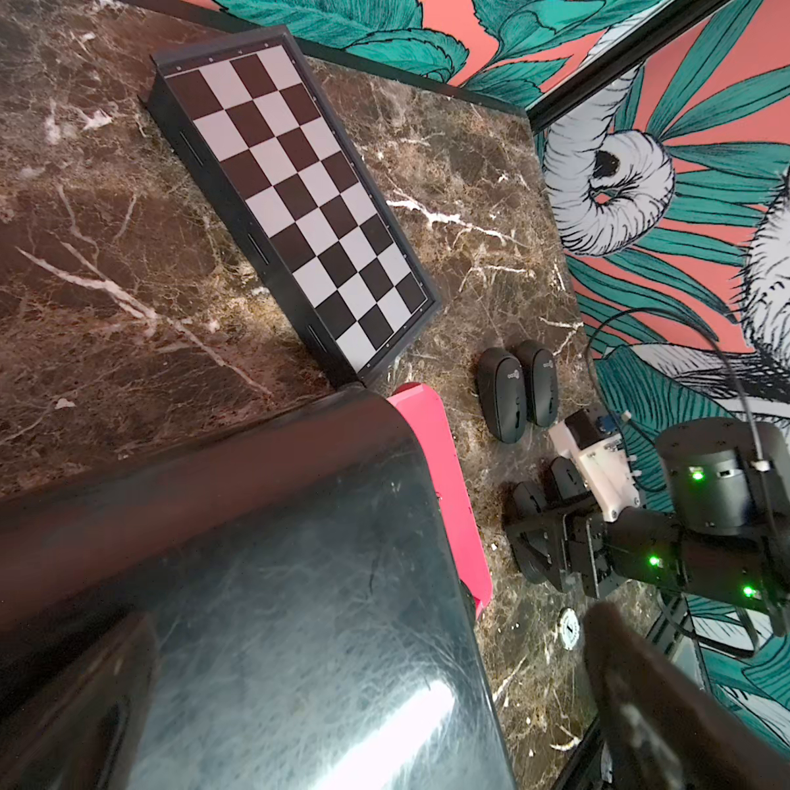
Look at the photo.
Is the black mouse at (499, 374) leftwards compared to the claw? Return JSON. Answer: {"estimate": false}
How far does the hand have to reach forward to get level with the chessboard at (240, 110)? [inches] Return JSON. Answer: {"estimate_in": 11.7}
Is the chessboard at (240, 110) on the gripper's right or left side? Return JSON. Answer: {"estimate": "left"}
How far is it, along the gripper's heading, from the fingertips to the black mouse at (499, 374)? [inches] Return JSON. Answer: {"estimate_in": 13.6}
